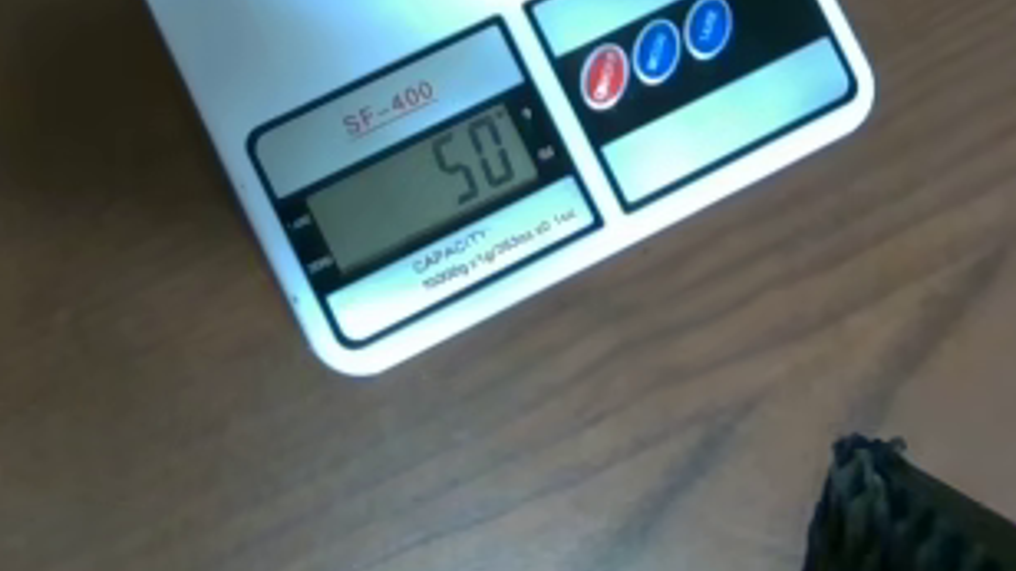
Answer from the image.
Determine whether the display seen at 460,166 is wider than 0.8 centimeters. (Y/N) Y.
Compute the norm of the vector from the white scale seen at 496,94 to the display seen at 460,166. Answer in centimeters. 1.9 centimeters.
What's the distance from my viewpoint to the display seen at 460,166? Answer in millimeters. 249 millimeters.
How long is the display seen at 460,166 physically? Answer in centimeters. 5.2 centimeters.
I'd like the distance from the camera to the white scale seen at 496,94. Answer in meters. 0.252 meters.
